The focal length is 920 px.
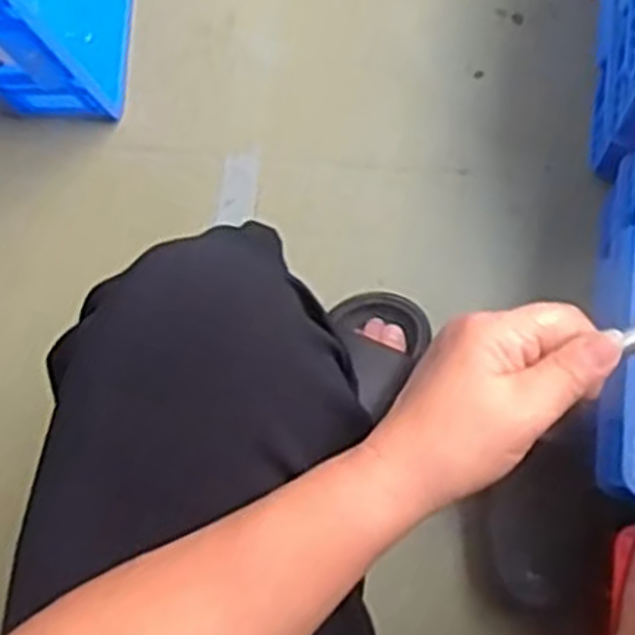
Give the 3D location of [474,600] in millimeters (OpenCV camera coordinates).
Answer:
(141, 249, 853)

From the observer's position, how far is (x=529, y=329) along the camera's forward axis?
0.416 meters

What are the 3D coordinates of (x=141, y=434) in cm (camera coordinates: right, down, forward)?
(-7.8, 5.1, 43.0)

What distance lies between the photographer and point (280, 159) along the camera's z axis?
37.48 inches

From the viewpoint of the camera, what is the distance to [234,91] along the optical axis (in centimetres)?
97.9

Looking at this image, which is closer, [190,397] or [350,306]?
[190,397]

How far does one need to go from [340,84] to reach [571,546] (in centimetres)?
51.2

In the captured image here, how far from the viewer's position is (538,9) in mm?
965

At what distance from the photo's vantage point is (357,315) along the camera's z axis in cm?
84.6

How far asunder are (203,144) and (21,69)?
0.656 feet

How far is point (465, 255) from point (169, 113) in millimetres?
349

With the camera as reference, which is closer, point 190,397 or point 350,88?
point 190,397

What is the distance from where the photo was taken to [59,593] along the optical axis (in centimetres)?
43.0

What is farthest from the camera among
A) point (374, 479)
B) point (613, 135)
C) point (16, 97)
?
point (16, 97)

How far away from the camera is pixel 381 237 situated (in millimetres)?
925

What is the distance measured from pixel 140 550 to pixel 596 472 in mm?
461

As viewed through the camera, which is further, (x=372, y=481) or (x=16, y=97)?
(x=16, y=97)

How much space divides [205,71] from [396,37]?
0.211m

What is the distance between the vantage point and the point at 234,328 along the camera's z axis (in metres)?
0.453

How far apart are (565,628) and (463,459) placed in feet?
1.521

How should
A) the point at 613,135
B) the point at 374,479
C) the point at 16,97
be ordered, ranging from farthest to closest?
the point at 16,97 > the point at 613,135 > the point at 374,479

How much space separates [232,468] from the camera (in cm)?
45.3

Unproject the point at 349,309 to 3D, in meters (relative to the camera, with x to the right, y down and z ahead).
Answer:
(0.030, -0.009, 0.848)
